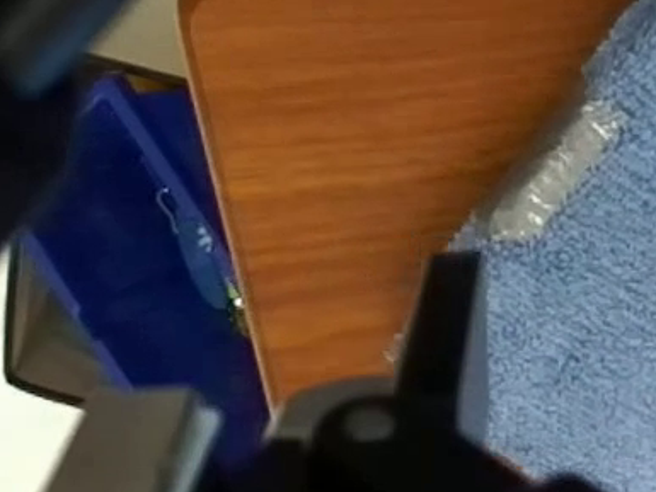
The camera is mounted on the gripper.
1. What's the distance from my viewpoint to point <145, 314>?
92 centimetres
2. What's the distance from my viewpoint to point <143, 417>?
12 centimetres
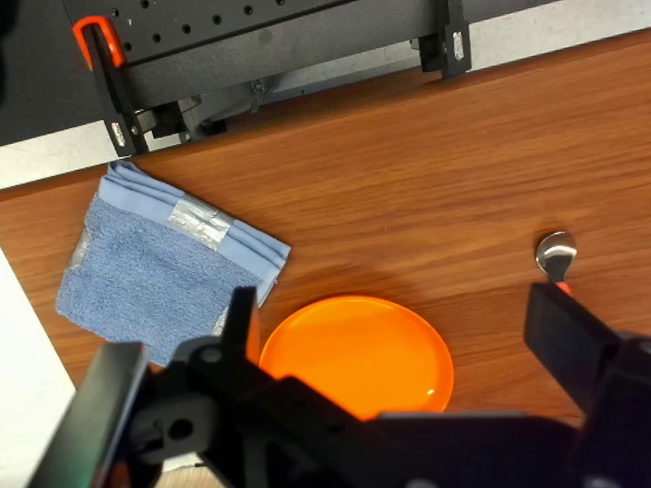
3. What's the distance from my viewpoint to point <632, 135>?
39 centimetres
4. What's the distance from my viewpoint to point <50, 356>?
139 centimetres
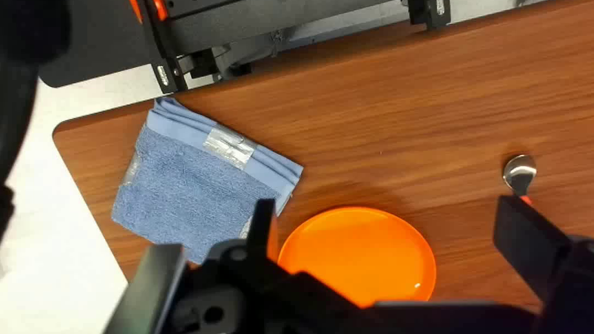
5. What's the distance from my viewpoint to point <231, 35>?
41 centimetres
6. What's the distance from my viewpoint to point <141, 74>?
118 centimetres
